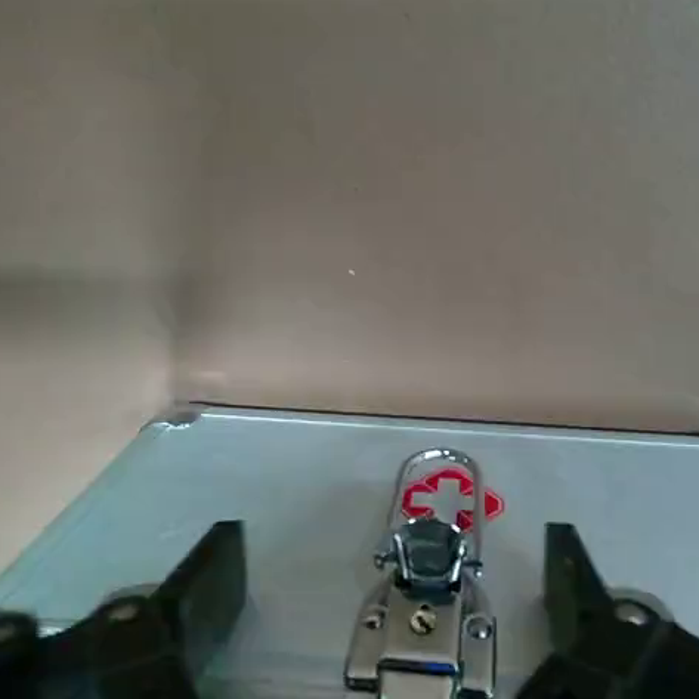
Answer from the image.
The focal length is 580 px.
How far would the fingers have to move in a straight line to touch the red-cross latch seen at <433, 541>? I need it in mm. Just the number.
21

